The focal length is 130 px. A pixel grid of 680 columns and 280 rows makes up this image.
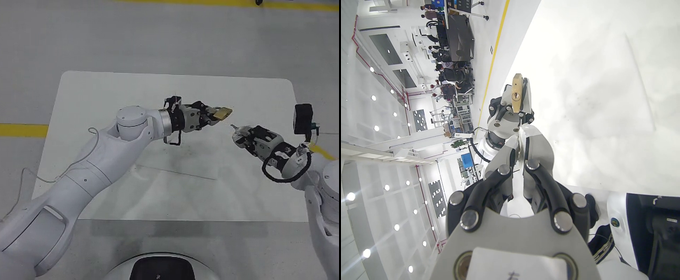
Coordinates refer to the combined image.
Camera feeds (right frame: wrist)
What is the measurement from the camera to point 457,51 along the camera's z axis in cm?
371.3

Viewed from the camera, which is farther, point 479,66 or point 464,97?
point 464,97

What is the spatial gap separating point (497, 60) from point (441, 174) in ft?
19.01

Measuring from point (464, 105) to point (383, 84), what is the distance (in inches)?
127.87

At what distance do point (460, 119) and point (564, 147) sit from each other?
19.209 ft

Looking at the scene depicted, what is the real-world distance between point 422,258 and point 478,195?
6.83 meters

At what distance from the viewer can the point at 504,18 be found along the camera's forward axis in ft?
6.14

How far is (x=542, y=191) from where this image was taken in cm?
7.8

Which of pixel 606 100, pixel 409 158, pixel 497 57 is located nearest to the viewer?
pixel 606 100

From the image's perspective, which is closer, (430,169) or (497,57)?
(497,57)

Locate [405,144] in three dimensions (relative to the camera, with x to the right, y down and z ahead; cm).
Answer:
(-394.1, 39.9, 445.1)

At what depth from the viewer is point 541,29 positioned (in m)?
0.40

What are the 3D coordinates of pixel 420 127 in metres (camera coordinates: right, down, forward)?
(-4.421, -0.334, 5.907)

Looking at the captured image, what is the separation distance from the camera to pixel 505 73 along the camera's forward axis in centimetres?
222.7

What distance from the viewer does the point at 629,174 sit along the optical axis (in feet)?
0.93

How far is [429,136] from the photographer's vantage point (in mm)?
4822

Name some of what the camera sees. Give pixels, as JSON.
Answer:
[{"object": "key", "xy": [521, 142]}]

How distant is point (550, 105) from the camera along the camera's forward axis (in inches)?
17.88
